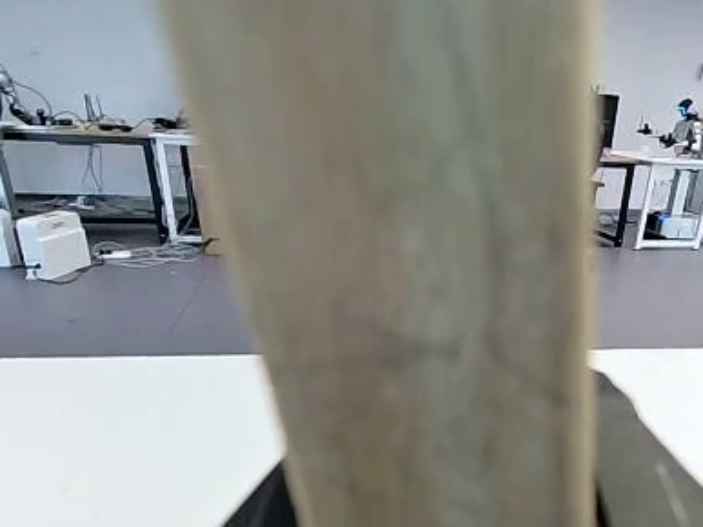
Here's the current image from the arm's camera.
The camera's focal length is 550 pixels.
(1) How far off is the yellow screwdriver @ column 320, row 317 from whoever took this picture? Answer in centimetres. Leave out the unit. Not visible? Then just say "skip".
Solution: skip
